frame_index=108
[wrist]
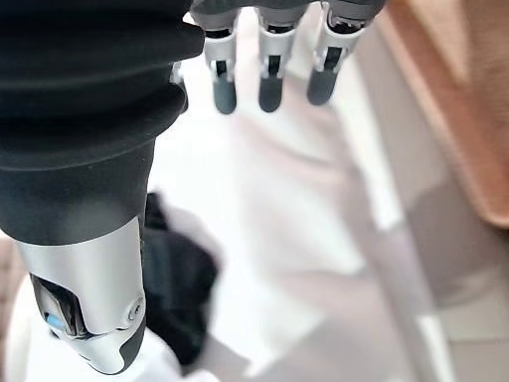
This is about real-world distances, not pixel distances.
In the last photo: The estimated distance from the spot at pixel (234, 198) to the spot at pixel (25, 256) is 27 cm.
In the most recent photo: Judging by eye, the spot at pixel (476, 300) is 31 cm from the camera.
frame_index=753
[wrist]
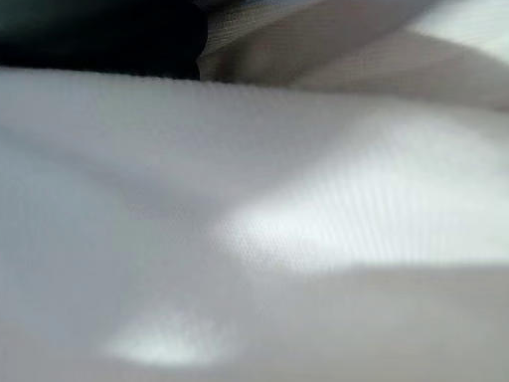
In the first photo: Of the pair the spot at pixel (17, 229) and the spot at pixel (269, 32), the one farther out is the spot at pixel (269, 32).
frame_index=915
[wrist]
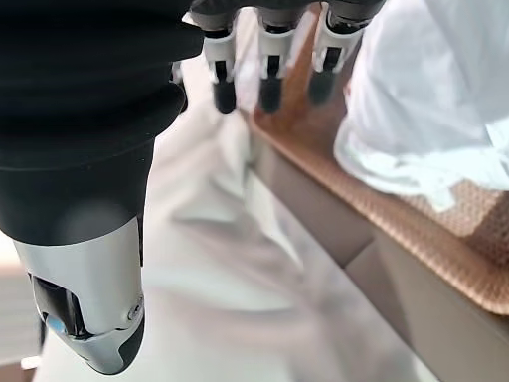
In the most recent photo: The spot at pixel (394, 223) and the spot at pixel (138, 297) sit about 29 cm from each other.
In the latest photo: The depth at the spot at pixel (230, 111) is 17 cm.
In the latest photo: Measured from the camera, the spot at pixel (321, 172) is 38 cm away.
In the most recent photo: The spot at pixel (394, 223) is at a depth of 32 cm.
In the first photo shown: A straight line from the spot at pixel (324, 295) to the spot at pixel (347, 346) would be 4 cm long.
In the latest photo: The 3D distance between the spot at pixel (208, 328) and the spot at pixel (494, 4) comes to 34 cm.
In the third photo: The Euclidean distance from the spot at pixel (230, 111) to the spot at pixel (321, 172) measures 23 cm.
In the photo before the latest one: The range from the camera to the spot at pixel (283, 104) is 7 cm.
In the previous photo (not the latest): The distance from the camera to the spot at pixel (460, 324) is 10 cm.
